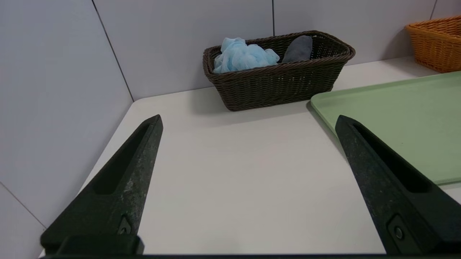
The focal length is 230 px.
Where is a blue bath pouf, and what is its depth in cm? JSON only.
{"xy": [241, 56], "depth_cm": 45.9}
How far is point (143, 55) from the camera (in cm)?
59.0
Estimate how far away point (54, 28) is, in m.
0.386
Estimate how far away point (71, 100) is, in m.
0.408
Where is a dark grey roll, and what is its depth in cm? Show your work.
Position in the image: (298, 49)
Edge pixels: (286, 49), (312, 49)
Span in pixels = 312 - 286 = 26 px
True span ~ 5.5 cm
Depth = focal length * true span / span in pixels = 230 * 5.5 / 26 = 48.7 cm
